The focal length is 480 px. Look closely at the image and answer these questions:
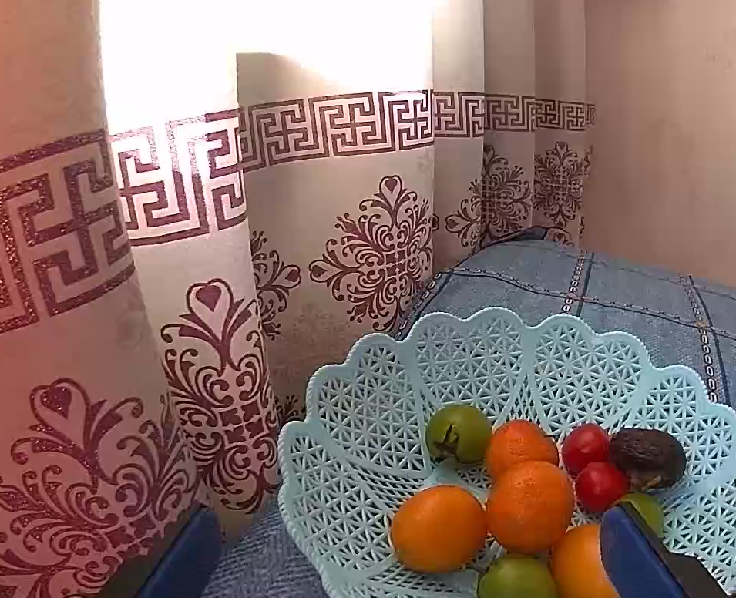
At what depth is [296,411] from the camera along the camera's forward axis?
388mm

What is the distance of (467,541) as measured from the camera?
172mm

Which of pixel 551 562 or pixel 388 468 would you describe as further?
pixel 388 468

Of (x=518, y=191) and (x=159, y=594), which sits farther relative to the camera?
(x=518, y=191)

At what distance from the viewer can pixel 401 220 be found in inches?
15.67

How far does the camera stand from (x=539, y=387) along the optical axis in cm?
26.6

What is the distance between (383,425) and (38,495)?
173 millimetres

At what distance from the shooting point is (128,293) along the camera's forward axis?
0.472 feet

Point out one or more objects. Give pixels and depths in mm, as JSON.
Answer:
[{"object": "lattice fruit basket", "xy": [351, 411], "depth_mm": 236}, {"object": "avocado", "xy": [649, 457], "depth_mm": 180}]

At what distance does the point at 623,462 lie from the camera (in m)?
0.189

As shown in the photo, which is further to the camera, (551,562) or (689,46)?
(689,46)

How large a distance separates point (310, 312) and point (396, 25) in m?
0.259

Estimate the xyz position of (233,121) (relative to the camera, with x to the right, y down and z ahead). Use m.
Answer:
(-0.057, -0.076, 0.185)

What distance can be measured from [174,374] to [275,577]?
0.343 ft

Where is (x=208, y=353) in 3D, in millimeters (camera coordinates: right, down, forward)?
(-73, 23, 208)

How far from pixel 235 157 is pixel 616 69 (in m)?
1.081

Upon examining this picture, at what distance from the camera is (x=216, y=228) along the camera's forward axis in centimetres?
19.1

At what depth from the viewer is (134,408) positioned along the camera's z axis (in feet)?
0.489
